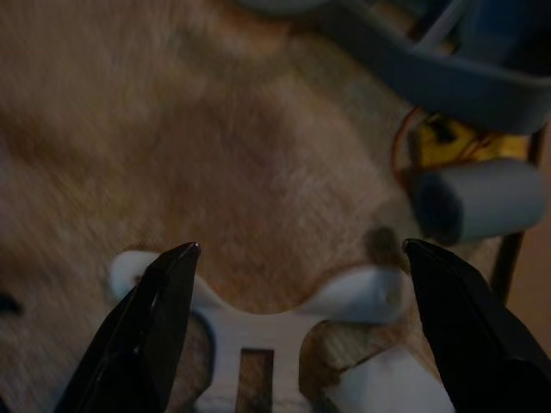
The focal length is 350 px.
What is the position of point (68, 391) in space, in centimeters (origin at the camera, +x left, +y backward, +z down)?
(3.5, -6.0, 3.2)

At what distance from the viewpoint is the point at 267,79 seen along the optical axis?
0.147m

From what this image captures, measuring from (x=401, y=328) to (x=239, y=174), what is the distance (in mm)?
79

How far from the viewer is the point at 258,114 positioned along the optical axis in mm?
143

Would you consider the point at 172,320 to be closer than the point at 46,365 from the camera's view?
Yes

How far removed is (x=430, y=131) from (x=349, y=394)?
0.335 ft

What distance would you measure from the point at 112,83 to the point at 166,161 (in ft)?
0.135

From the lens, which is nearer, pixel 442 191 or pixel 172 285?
pixel 172 285

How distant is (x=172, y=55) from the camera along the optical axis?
0.148 meters

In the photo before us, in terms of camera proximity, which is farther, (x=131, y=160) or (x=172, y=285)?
(x=131, y=160)

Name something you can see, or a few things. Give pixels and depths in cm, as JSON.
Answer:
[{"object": "grey cylinder", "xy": [478, 201], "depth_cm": 11.2}, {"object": "white scrap", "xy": [257, 323], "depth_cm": 11.8}]

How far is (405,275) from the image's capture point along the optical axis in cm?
12.3

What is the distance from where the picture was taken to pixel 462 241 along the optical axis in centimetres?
11.7

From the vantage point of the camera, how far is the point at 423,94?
0.139 meters

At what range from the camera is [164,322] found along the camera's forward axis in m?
0.080

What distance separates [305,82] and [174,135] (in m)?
0.058

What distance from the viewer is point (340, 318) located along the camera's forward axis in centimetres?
11.8

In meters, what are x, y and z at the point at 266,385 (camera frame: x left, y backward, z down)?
(0.002, -0.112, 0.058)
